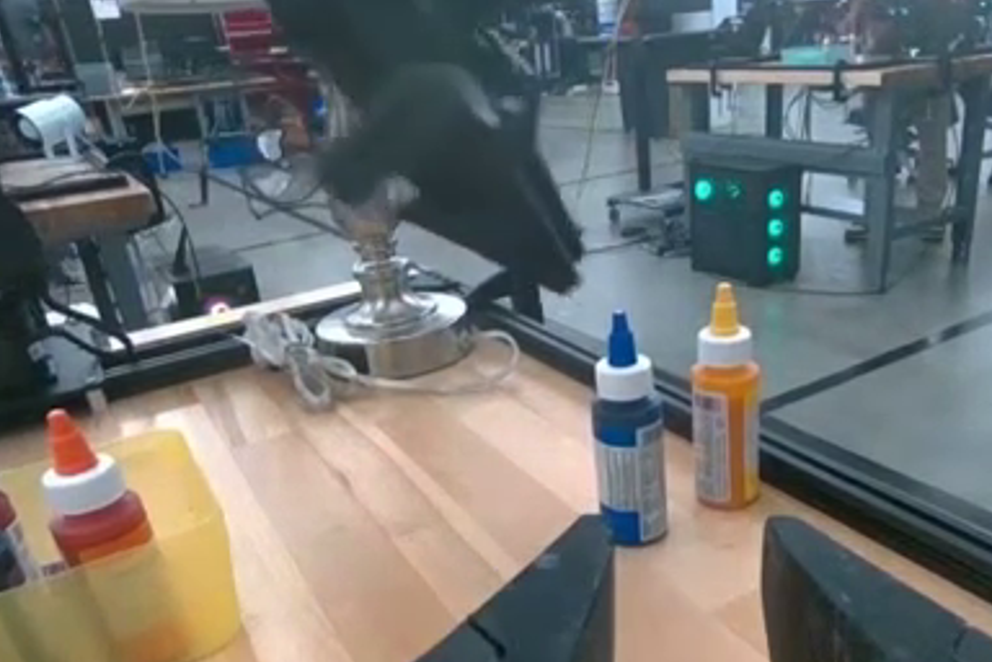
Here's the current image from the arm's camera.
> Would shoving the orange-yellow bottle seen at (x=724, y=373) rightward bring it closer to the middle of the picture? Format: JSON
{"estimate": "no"}
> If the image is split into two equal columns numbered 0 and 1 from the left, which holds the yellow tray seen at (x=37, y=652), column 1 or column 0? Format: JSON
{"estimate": "column 0"}
